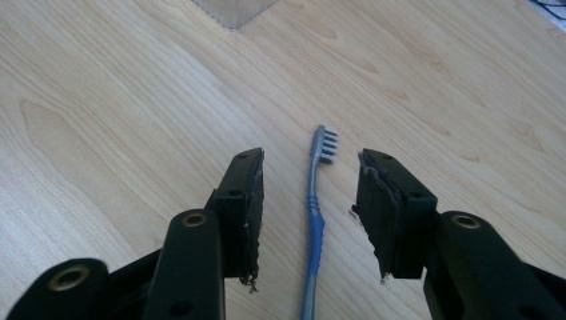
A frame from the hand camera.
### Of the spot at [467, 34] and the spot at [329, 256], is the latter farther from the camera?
no

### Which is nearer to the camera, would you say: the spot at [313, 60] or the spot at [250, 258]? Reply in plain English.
The spot at [250, 258], I think.

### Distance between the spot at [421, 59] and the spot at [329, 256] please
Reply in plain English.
My estimate is 0.210 m.

